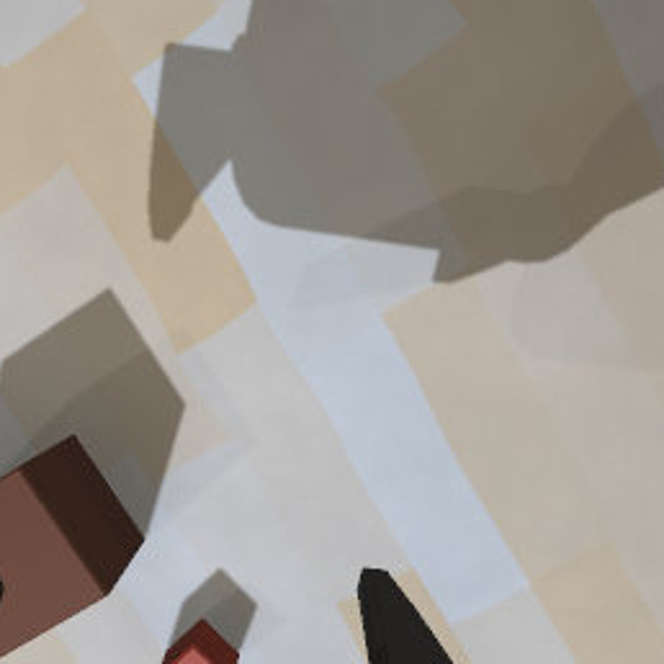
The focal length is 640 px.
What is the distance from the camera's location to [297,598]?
200 millimetres

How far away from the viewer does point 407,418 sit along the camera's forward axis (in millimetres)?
199

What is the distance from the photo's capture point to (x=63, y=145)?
190mm

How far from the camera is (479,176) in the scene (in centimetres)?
19.7

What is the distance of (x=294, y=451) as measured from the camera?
198 mm

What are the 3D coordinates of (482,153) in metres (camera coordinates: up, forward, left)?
(0.048, 0.196, -0.041)

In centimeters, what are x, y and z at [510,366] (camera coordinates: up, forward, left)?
(-1.2, 20.0, -5.2)

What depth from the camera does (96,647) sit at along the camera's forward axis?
197mm

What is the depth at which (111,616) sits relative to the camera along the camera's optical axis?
197 mm

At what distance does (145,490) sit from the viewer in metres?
0.196
